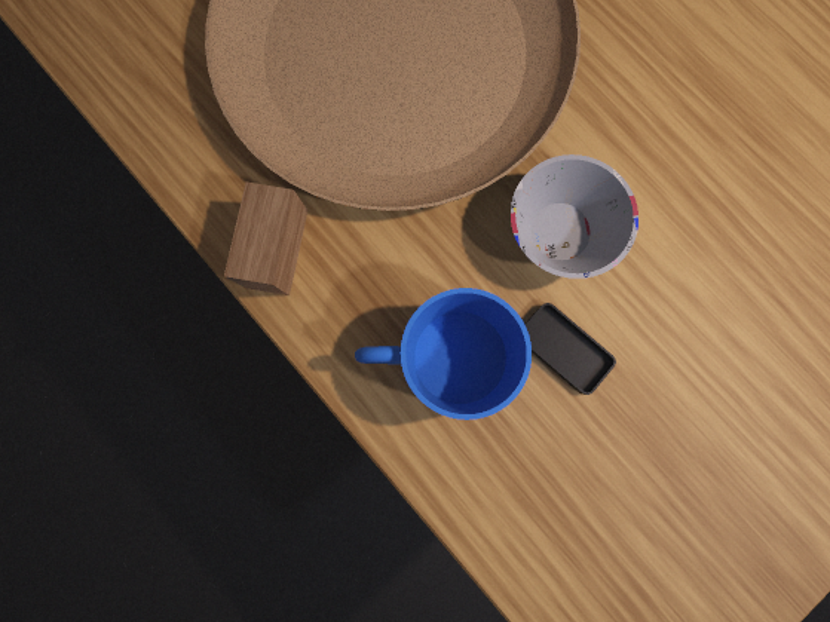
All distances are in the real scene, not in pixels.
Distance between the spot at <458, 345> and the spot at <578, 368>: 0.09 meters
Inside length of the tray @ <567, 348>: 0.06 meters
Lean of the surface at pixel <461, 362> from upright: 90°
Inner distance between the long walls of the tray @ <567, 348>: 0.03 meters
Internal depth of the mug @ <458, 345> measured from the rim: 0.06 meters
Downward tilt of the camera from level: 82°
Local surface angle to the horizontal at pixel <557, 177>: 65°
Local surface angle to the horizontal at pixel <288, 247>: 89°
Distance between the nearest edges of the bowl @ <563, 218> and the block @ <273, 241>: 0.15 meters
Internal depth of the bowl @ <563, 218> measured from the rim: 0.04 meters
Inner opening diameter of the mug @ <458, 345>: 0.07 meters
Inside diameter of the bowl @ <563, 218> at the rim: 0.08 meters
